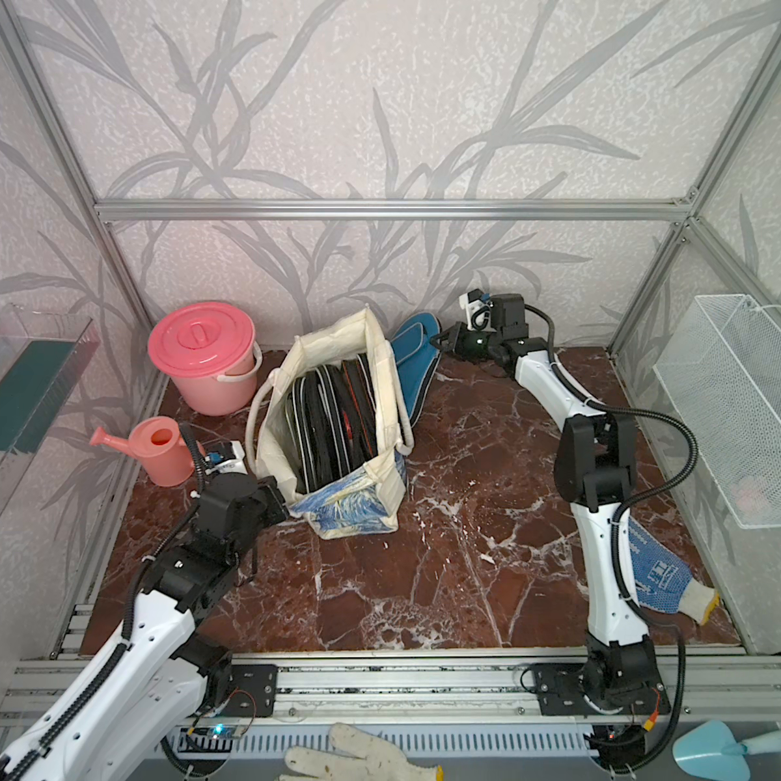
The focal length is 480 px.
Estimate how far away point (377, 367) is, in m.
0.854
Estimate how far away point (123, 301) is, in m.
1.107
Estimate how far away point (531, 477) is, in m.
1.001
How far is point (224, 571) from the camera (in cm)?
57.3
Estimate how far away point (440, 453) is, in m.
1.037
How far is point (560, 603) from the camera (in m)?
0.842
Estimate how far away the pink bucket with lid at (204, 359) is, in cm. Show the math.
Opposite edges: (204, 304), (204, 414)
True span ~ 24.6 cm
Span in the image = 414 - 304 = 110 px
Distance from the camera = focal length * true span / span in the image = 480 * 24.6 / 110 = 107.3 cm
